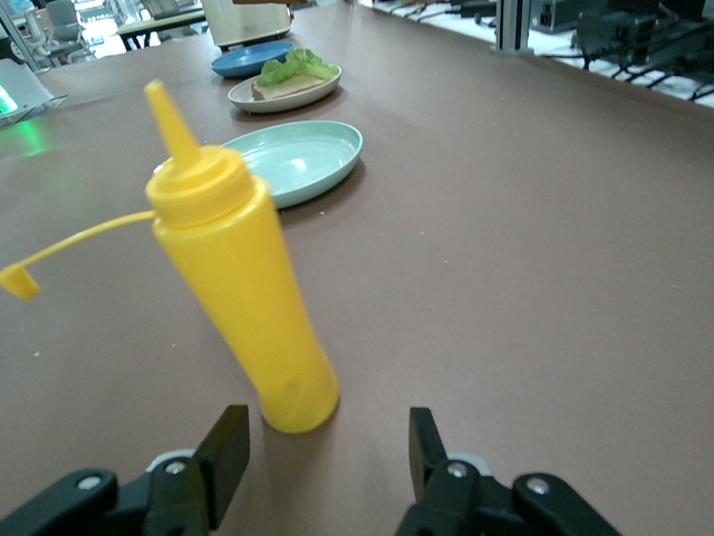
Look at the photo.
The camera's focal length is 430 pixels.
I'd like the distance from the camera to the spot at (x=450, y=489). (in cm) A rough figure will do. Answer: 10 cm
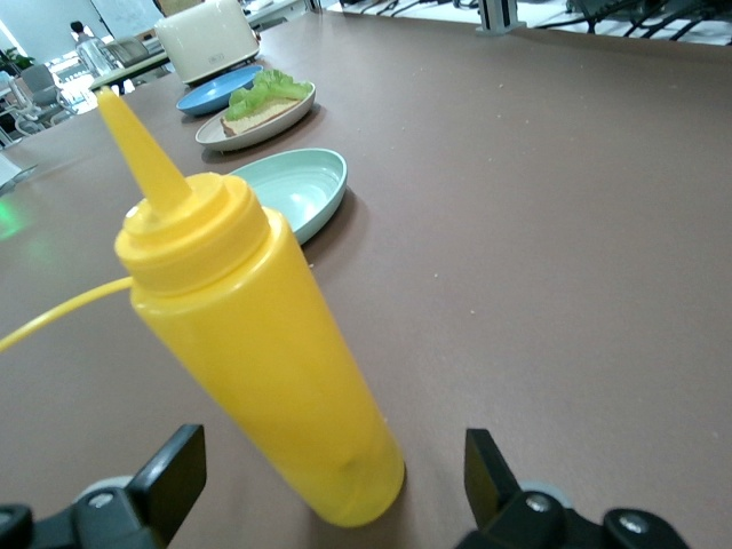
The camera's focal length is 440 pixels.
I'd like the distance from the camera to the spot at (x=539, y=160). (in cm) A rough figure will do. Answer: 36 cm
